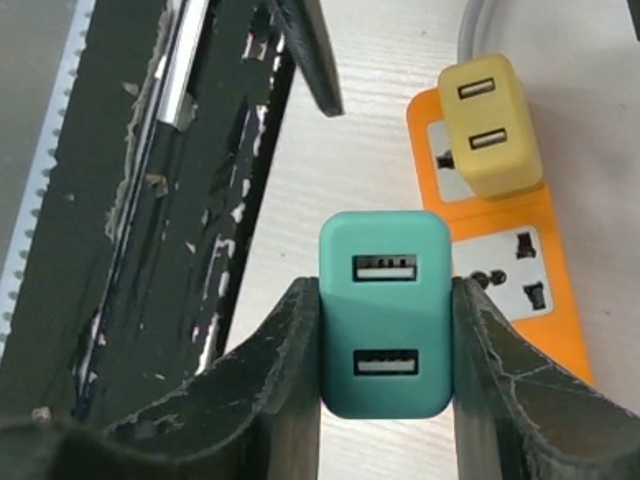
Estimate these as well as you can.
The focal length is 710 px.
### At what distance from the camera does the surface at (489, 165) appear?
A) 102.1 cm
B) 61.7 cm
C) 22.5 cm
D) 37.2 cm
C)

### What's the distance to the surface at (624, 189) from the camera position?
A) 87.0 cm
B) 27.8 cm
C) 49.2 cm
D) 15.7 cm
B)

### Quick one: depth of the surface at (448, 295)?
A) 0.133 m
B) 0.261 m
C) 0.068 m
A)

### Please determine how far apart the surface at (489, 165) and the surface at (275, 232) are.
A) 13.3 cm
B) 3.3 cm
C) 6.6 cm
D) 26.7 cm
A)

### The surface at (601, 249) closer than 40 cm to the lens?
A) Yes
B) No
A)

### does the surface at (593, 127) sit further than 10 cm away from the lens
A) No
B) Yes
B)

